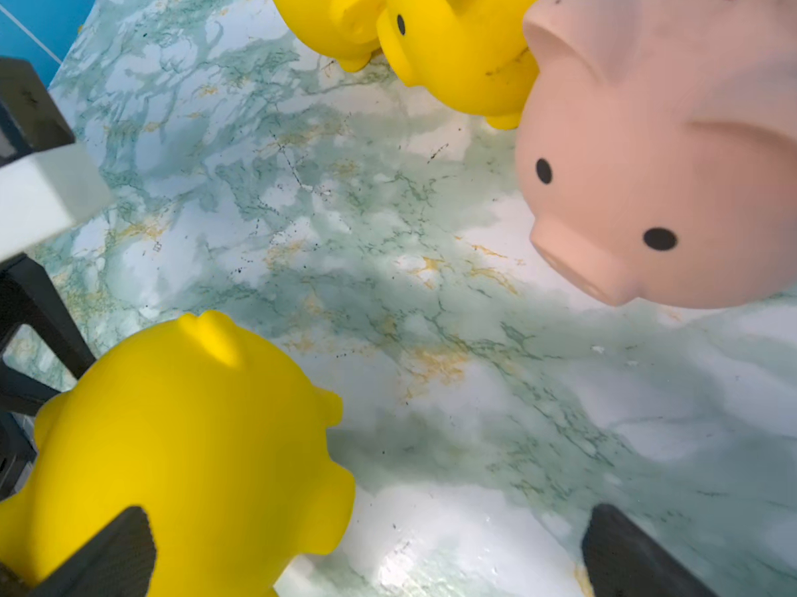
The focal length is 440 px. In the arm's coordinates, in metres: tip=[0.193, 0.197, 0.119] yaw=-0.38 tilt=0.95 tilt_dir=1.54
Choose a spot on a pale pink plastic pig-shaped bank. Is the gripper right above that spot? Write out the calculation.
Pale pink plastic pig-shaped bank: at (750, 82)
Where the gripper would land: (473, 508)
Error right in the picture ≈ 0.091 m
Error up in the picture ≈ 0.085 m
Picture right, in the arm's axes = (cos(yaw), sin(yaw)) = (cos(-0.38), sin(-0.38)) = (0.929, -0.371)
Picture up, in the arm's axes = (-sin(yaw), cos(yaw)) = (0.371, 0.929)
Move = error right × picture right + error up × picture up = 0.091 × (0.929, -0.371) + 0.085 × (0.371, 0.929) = (0.116, 0.045) m
New position = tip + move = (0.193, 0.197) + (0.116, 0.045) = (0.309, 0.242) m
Distance to move = √(0.116² + 0.045²) = 0.124 m
Lined up (within 0.02 m)? 0.124 ≥ 0.02, so no
